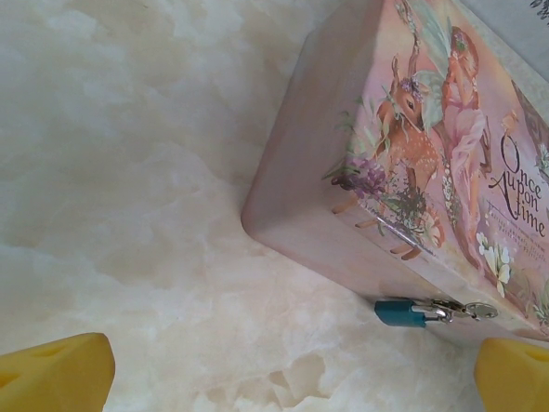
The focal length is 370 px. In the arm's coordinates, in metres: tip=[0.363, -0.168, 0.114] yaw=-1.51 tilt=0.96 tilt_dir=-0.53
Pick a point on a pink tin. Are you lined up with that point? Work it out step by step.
Pink tin: pixel (437, 181)
Going straight down, the gripper lands at: (160, 343)
Offset right in the picture ≈ 0.096 m
Offset up in the picture ≈ 0.077 m
Picture right, in the arm's axes = (cos(yaw), sin(yaw)) = (cos(-1.51), sin(-1.51)) = (0.061, -0.998)
Picture up, in the arm's axes = (-sin(yaw), cos(yaw)) = (0.998, 0.061)
Move = offset right × picture right + offset up × picture up = 0.096 × (0.061, -0.998) + 0.077 × (0.998, 0.061) = (0.083, -0.091) m
New position = tip + move = (0.363, -0.168) + (0.083, -0.091) = (0.446, -0.259) m
Length of the move = √(0.083² + (-0.091)²) = 0.123 m
Lined up (within 0.02 m)? 0.123 ≥ 0.02, so no
